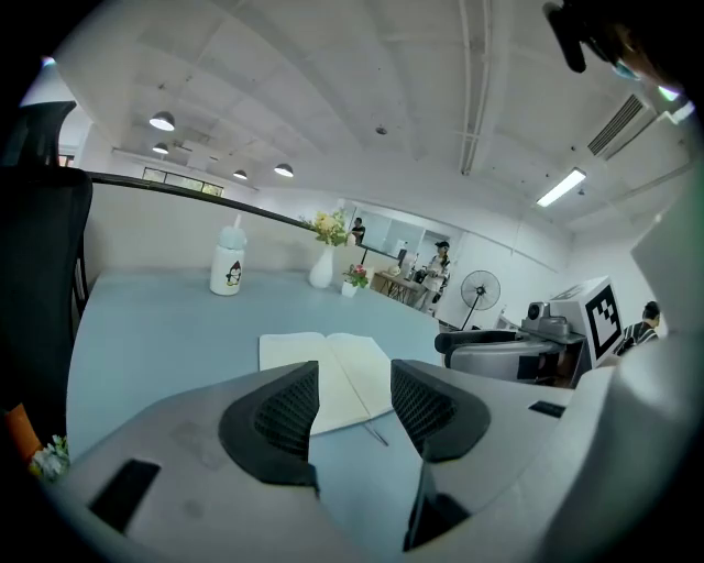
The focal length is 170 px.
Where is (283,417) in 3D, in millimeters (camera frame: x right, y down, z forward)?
(-34, 64, 61)

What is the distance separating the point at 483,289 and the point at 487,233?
121.5 centimetres

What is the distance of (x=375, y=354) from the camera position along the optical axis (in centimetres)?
38.1

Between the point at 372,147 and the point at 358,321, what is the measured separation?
15.616 feet

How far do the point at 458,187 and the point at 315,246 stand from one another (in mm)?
3786

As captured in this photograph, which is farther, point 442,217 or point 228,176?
point 228,176

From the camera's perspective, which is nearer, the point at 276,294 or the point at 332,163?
the point at 276,294

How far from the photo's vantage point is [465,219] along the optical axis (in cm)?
307.9

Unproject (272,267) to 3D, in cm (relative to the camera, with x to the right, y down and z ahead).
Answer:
(-40.3, -6.2, 75.0)

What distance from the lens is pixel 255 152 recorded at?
3821 mm

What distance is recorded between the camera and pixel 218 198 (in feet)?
1.477

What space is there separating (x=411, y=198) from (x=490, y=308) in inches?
117.64

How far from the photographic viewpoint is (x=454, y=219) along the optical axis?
3.177 m

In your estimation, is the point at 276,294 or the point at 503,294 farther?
the point at 503,294

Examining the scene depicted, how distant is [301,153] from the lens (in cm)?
431.0

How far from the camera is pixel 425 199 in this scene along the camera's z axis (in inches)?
133.87

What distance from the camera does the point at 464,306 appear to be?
3.172 metres

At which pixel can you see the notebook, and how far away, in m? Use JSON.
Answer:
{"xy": [331, 379], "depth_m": 0.262}
